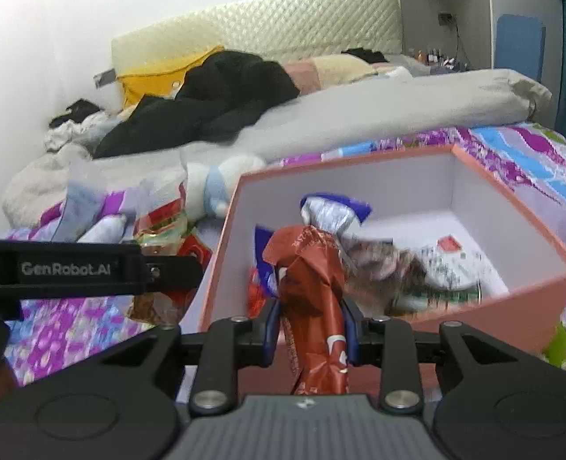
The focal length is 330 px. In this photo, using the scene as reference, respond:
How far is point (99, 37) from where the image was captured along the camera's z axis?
5.305 feet

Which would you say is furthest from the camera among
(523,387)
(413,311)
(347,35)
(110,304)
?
(347,35)

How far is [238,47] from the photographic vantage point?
5.609 feet

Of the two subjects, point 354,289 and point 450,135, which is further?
point 450,135

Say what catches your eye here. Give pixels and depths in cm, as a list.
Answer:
- red snack packet [315,307]: 11.9 cm

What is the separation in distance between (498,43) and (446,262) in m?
1.779

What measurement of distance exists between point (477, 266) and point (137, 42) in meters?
2.082

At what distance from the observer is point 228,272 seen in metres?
0.344

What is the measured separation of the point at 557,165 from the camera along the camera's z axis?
544mm

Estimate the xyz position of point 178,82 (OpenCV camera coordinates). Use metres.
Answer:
(-0.599, -0.819, 1.643)

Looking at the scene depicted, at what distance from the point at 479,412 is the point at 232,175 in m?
0.529

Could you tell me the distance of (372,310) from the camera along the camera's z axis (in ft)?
1.117

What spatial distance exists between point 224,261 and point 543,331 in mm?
338

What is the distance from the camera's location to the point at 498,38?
1317 millimetres

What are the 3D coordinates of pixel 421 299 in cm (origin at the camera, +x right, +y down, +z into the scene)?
(14.9, 7.6, 32.7)

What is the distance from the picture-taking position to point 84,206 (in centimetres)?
56.5

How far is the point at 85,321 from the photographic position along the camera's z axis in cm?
43.1

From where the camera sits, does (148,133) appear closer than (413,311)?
No
